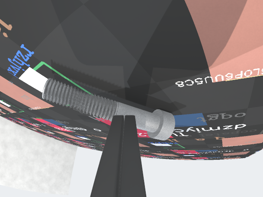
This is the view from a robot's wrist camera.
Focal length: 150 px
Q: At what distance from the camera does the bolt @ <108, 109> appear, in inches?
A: 4.0
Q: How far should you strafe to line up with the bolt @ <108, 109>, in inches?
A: 0.4 left
